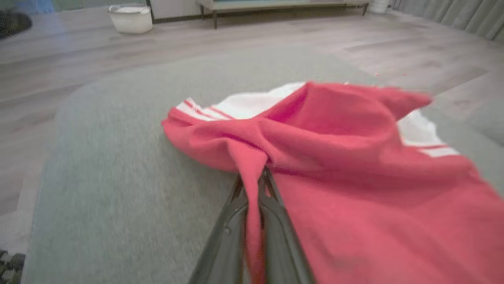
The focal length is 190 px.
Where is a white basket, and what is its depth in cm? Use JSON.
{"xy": [130, 16], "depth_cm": 140.6}
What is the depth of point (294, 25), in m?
1.860
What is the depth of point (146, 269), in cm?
11.9
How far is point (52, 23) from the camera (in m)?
1.780
